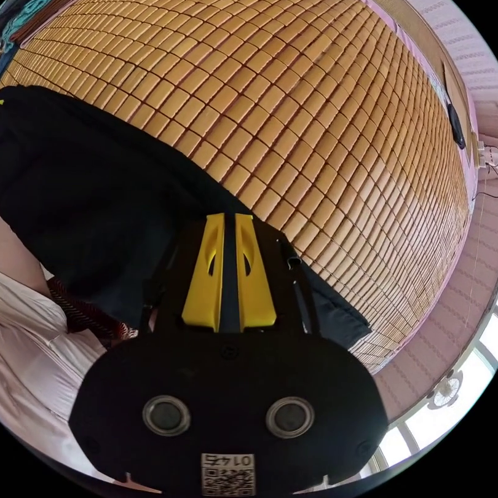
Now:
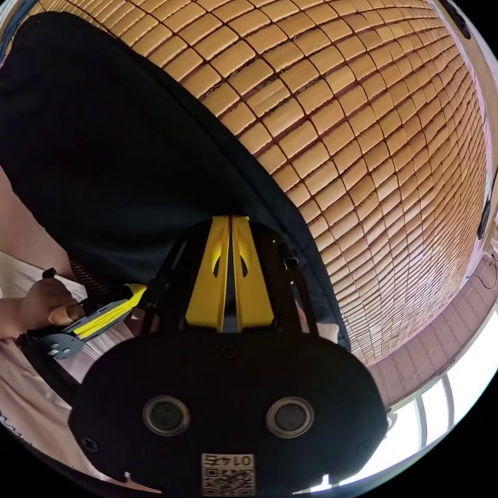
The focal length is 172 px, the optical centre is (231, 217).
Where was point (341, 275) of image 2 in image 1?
[271, 203]
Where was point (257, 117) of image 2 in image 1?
[128, 93]
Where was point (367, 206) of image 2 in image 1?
[255, 119]
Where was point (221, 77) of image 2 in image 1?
[105, 82]
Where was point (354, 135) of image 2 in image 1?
[208, 72]
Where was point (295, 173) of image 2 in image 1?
[163, 115]
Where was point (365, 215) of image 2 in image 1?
[257, 127]
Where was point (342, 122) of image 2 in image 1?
[192, 68]
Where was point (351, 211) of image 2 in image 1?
[236, 127]
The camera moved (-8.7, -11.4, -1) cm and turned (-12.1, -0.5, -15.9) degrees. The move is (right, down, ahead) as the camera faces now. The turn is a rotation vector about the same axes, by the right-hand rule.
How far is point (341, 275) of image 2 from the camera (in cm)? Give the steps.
Match in image 1: (271, 203)
Lens distortion: too large to triangulate
Depth ≈ 18.4 cm
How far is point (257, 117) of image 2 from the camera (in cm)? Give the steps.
Match in image 1: (128, 93)
Lens distortion: too large to triangulate
Depth ≈ 11.7 cm
